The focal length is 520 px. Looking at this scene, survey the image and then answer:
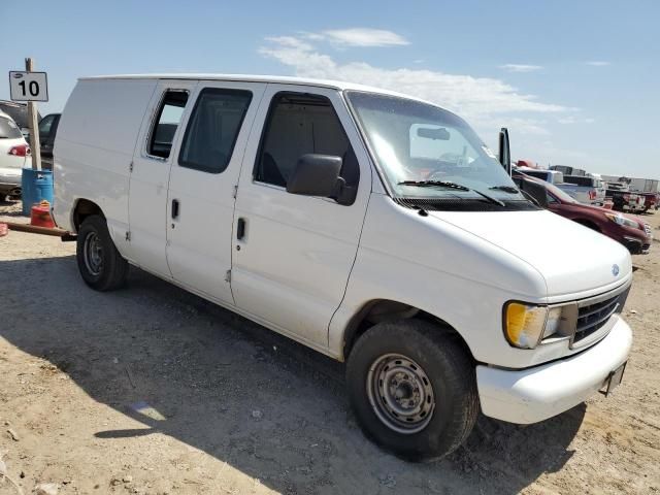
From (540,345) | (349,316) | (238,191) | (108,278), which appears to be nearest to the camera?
(540,345)

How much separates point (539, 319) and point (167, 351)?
304 cm

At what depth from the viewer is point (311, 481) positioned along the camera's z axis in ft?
9.71

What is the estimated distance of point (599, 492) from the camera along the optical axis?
3.13m

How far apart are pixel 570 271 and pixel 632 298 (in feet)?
20.8

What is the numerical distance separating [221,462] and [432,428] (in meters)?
1.24

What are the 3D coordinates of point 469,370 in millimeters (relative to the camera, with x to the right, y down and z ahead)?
(778, 686, 2908)

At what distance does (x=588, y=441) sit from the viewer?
3648 millimetres

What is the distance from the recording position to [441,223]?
9.59 feet

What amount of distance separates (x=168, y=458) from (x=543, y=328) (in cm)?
221

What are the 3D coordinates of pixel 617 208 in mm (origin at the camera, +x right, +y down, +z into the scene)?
(14488, -1951, 26344)

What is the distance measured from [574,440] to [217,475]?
96.5 inches

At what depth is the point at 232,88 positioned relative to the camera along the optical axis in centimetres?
411

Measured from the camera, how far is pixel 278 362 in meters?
4.37

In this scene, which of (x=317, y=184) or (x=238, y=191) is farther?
(x=238, y=191)

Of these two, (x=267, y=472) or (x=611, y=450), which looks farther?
(x=611, y=450)

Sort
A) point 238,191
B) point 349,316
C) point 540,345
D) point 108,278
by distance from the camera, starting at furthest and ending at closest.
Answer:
point 108,278
point 238,191
point 349,316
point 540,345

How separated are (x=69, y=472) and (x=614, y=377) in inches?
128

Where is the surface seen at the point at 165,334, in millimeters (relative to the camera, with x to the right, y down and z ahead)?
(-1486, 787, 4719)

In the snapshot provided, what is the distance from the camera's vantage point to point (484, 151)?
416 cm

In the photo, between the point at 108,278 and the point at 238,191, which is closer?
the point at 238,191

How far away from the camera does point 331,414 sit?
144 inches

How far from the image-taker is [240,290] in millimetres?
3895
